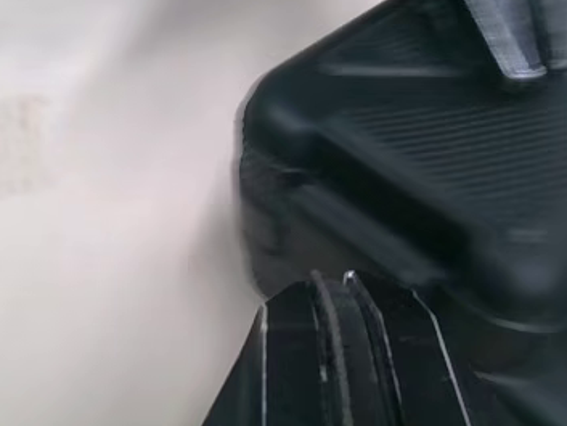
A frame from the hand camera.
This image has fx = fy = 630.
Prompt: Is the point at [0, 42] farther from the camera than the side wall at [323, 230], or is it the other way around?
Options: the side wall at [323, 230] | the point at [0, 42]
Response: the point at [0, 42]

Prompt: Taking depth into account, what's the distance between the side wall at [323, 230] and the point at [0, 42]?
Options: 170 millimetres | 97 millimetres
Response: 170 millimetres

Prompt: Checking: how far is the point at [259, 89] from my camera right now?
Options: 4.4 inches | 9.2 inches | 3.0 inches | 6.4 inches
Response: 4.4 inches

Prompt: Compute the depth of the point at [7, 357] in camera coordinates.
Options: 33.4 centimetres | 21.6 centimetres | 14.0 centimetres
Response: 14.0 centimetres

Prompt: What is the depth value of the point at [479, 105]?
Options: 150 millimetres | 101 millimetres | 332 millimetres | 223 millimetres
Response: 101 millimetres

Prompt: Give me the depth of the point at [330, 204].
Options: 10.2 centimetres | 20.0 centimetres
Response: 10.2 centimetres

